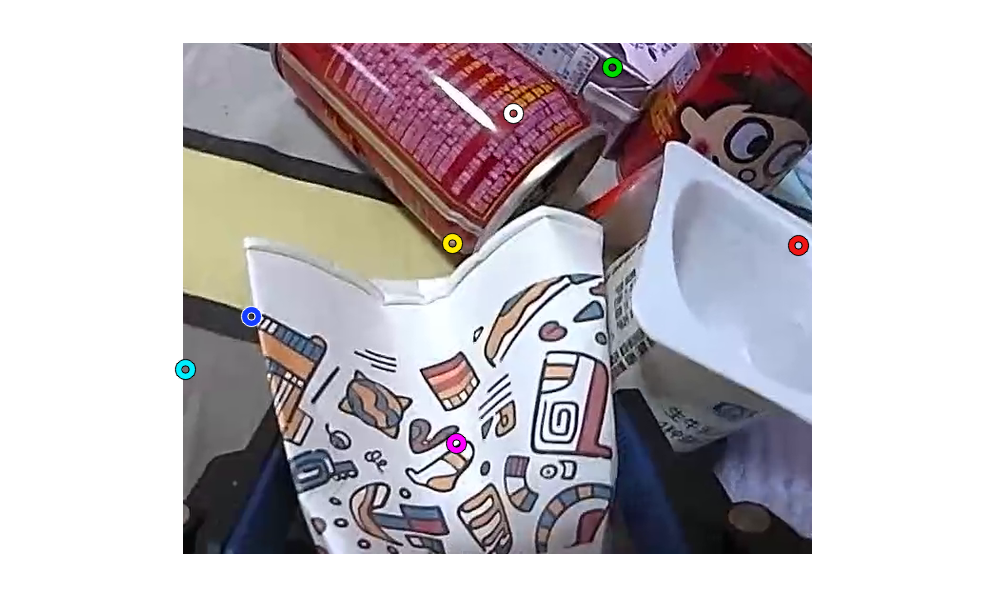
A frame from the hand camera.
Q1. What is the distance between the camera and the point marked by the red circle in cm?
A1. 12.7 centimeters.

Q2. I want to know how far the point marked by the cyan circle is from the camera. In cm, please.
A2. 12.0 centimeters.

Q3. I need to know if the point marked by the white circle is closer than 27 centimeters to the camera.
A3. Yes.

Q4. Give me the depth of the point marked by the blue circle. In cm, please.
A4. 13.2 centimeters.

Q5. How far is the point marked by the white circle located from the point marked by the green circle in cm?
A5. 7.3 centimeters.

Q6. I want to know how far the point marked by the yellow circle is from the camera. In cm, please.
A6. 14.5 centimeters.

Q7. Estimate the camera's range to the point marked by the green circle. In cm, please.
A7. 18.1 centimeters.

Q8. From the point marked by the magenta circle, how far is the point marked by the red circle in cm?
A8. 9.1 centimeters.

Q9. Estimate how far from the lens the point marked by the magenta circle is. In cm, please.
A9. 10.2 centimeters.

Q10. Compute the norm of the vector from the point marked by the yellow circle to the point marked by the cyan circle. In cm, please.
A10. 7.2 centimeters.

